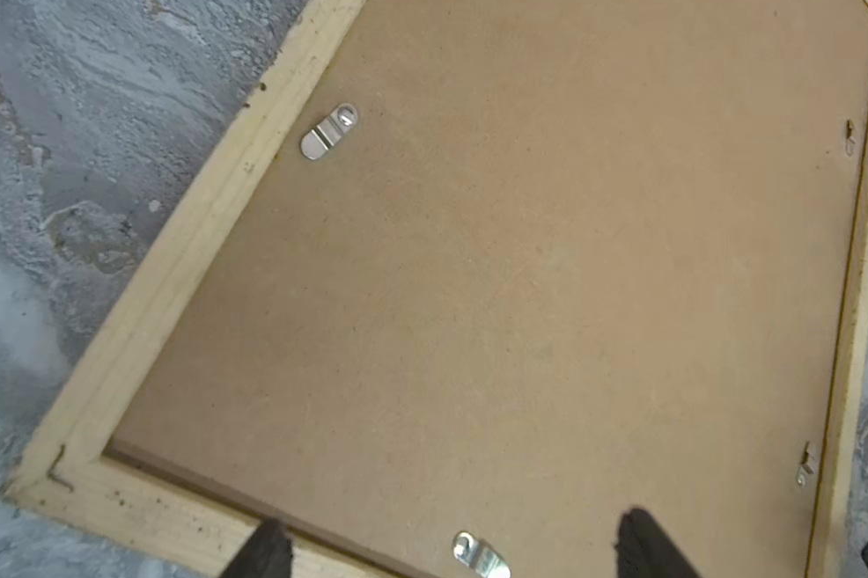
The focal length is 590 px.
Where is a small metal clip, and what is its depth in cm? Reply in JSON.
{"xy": [320, 139], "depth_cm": 18.8}
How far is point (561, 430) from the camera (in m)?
0.221
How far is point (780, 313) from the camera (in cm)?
30.5
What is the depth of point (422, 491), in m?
0.189
